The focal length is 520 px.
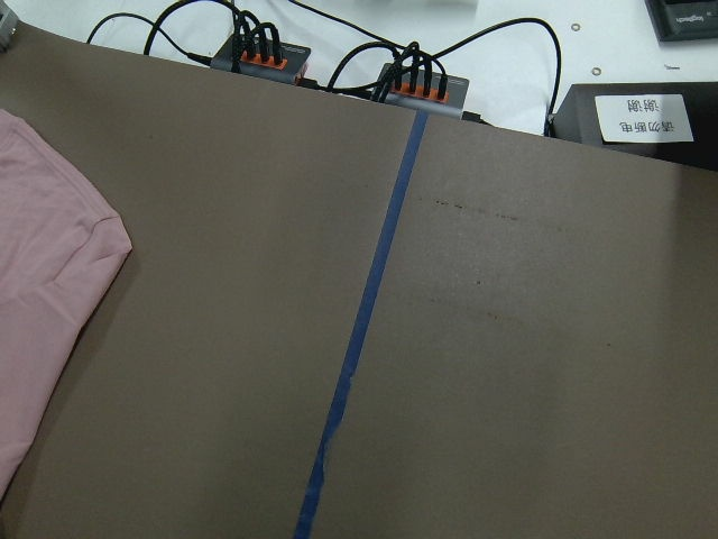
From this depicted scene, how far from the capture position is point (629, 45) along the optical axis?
0.573 meters

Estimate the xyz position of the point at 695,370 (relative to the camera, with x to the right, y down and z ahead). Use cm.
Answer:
(23.4, 7.2, 36.2)

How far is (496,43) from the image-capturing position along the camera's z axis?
57.8cm

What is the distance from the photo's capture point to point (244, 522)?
0.340m

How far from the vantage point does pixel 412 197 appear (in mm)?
411

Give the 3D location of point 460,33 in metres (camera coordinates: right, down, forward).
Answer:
(0.113, -0.264, 0.584)

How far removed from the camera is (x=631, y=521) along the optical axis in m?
0.333

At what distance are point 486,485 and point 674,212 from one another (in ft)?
0.827

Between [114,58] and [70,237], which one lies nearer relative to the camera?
[70,237]

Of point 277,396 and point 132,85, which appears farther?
point 132,85

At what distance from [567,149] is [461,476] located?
0.266 meters

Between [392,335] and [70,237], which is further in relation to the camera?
[70,237]

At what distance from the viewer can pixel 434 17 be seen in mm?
593

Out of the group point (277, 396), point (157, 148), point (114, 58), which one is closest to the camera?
point (277, 396)

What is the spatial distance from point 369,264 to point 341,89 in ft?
0.772

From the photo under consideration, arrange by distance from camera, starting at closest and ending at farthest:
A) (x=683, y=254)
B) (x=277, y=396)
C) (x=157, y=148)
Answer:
(x=277, y=396), (x=683, y=254), (x=157, y=148)

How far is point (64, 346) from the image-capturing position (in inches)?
14.93

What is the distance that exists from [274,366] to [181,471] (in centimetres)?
9.2

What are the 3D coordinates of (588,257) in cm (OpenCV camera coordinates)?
(17.2, -0.8, 39.1)

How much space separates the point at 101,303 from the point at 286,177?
171 millimetres

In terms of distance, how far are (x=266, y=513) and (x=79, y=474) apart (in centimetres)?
13.2

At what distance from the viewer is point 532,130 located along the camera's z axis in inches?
21.30

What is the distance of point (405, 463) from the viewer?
349 millimetres
